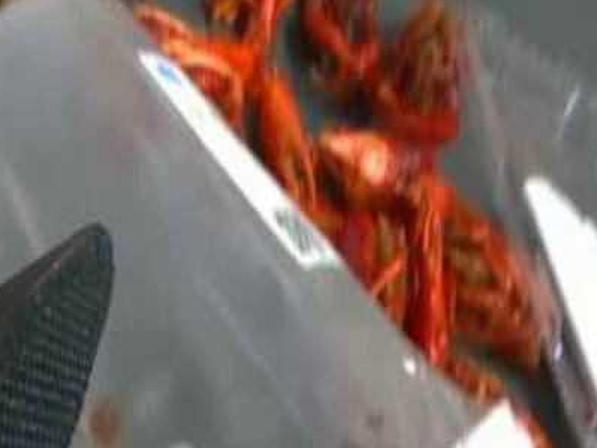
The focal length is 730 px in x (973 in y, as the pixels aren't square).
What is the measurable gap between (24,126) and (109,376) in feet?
0.172

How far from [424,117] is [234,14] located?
0.266 feet

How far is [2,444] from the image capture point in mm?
89

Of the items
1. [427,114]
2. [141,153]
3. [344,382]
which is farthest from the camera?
[427,114]

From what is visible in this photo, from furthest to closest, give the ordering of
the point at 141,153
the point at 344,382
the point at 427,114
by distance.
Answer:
the point at 427,114
the point at 141,153
the point at 344,382

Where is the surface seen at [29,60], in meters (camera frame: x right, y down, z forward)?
(-0.063, -0.029, 0.175)

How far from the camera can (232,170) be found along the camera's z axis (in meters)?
0.161

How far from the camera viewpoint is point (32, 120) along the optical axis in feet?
0.550

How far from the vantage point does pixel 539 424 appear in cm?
25.0

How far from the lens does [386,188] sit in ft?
0.808

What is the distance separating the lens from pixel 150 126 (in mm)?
166

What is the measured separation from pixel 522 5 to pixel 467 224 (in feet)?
0.666

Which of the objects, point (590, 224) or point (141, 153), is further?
point (590, 224)

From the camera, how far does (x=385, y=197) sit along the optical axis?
24.6 centimetres

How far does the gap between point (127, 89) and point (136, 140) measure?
1.4 cm

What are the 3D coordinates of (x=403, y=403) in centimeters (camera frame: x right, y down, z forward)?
(1.9, 2.4, 13.2)

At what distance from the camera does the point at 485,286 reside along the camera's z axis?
254 millimetres

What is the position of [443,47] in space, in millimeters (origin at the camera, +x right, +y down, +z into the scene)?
(63, -57, 304)

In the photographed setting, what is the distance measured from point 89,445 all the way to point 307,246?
0.167ft

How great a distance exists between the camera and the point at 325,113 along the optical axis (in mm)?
285

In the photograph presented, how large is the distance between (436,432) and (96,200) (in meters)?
0.079
